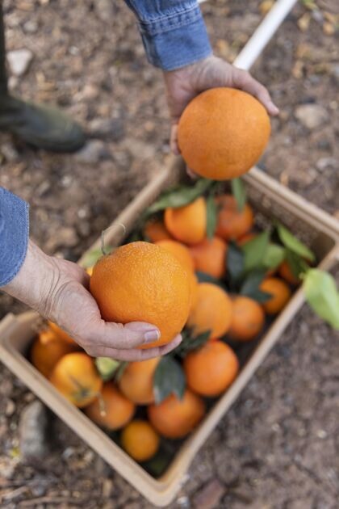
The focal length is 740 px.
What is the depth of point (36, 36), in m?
1.345
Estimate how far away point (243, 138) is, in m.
0.816
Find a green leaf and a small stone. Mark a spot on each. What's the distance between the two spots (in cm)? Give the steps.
Green leaf: at (180, 195), depth ≈ 99.9 cm
Small stone: at (34, 431), depth ≈ 102.8 cm
Gap in the image plane ≈ 38.4 cm
Depth gap = 102.8 − 99.9 = 2.9 cm
Distance = √(gap in the image plane² + depth gap²) = √(38.4² + 2.9²) = 38.5 cm
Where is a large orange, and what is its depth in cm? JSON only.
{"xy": [143, 288], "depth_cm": 72.7}
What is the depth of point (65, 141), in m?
1.220
